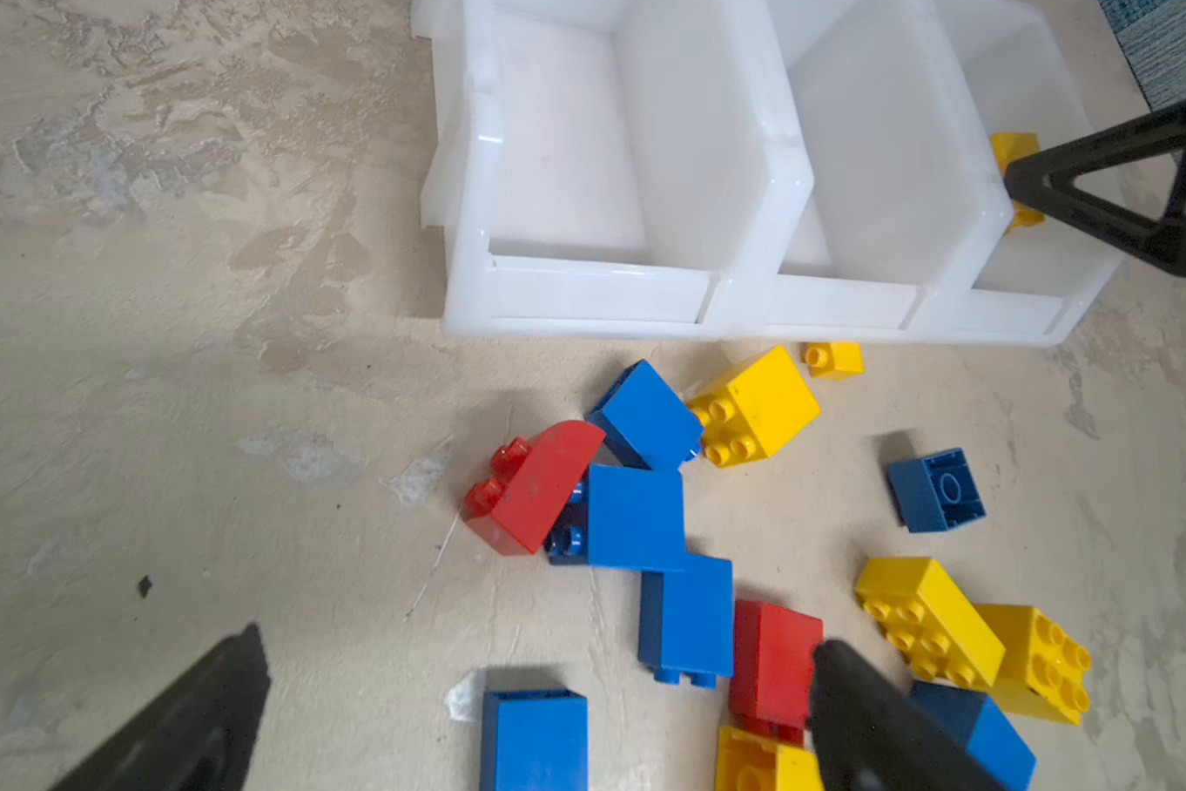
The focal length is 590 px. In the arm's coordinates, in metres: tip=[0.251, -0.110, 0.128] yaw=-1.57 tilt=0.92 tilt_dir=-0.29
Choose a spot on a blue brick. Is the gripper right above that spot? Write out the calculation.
Blue brick: pixel (535, 740)
Going straight down, the gripper lands at: (406, 643)
Offset right in the image ≈ 0.041 m
Offset up in the image ≈ -0.026 m
Image right, in the arm's axes = (cos(yaw), sin(yaw)) = (cos(-1.57), sin(-1.57)) = (0.001, -1.000)
Image up, in the arm's axes = (-sin(yaw), cos(yaw)) = (1.000, 0.001)
Move = offset right · image right + offset up · image up = 0.041 · (0.001, -1.000) + (-0.026) · (1.000, 0.001) = (-0.026, -0.041) m
Goal = tip + move = (0.251, -0.110) + (-0.026, -0.041) = (0.225, -0.151) m
Length of the move = √((-0.026)² + (-0.041)²) = 0.049 m
Lined up (within 0.02 m)? 0.049 ≥ 0.02, so no
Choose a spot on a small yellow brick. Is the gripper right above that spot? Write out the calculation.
Small yellow brick: pixel (756, 406)
Going straight down, the gripper lands at: (406, 643)
Offset right in the image ≈ 0.129 m
Offset up in the image ≈ 0.081 m
Image right, in the arm's axes = (cos(yaw), sin(yaw)) = (cos(-1.57), sin(-1.57)) = (0.001, -1.000)
Image up, in the arm's axes = (-sin(yaw), cos(yaw)) = (1.000, 0.001)
Move = offset right · image right + offset up · image up = 0.129 · (0.001, -1.000) + 0.081 · (1.000, 0.001) = (0.081, -0.129) m
Goal = tip + move = (0.251, -0.110) + (0.081, -0.129) = (0.332, -0.239) m
Length of the move = √(0.081² + (-0.129)²) = 0.152 m
Lined up (within 0.02 m)? 0.152 ≥ 0.02, so no
